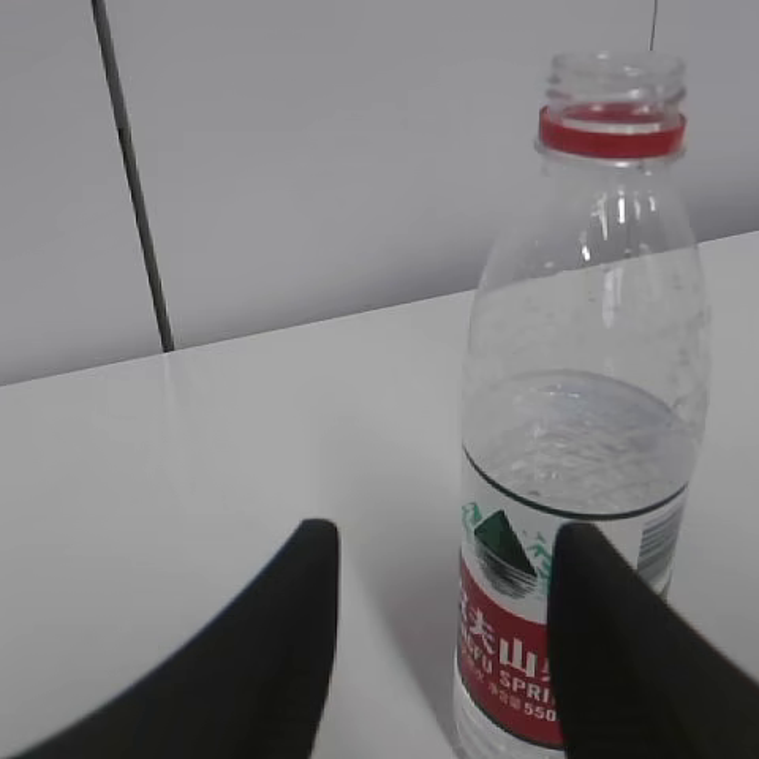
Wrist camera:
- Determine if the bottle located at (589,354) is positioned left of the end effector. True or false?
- false
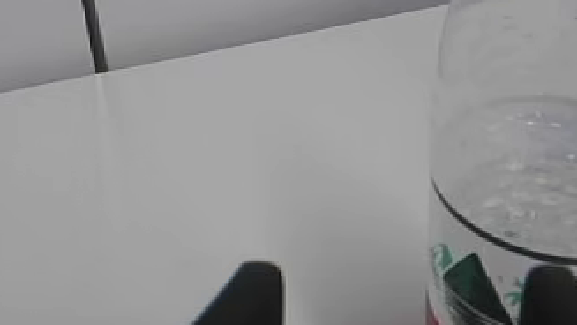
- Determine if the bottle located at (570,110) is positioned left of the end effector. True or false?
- false
